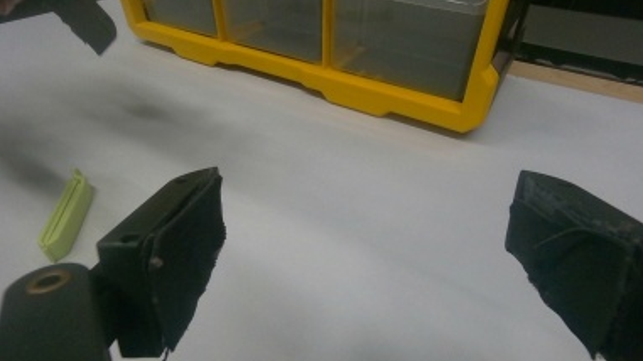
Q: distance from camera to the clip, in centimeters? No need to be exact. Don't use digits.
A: twenty centimetres
